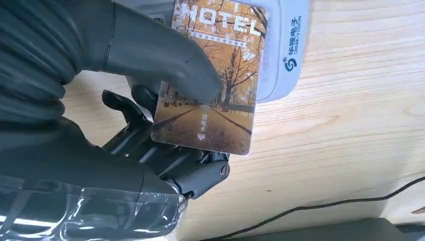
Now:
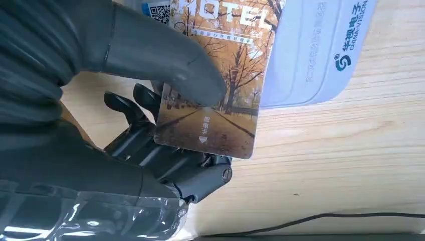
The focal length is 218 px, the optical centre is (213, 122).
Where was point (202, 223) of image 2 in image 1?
[185, 230]
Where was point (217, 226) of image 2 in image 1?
[198, 232]
